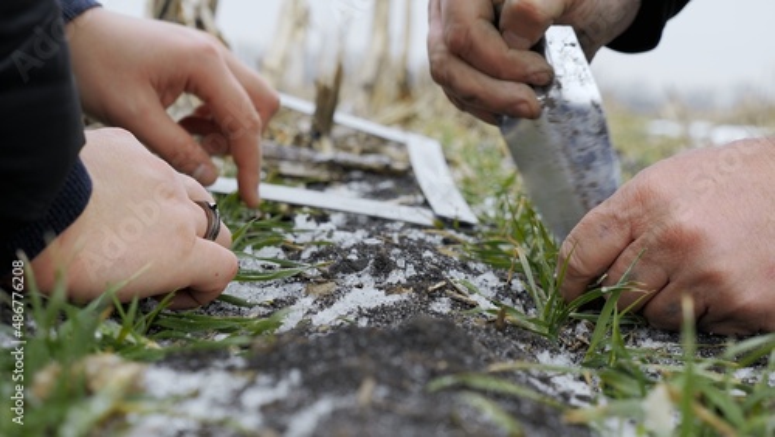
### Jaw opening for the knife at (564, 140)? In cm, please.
Close to 7.4 centimetres.

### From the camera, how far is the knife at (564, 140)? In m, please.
It's roughly 0.871 metres from the lens.

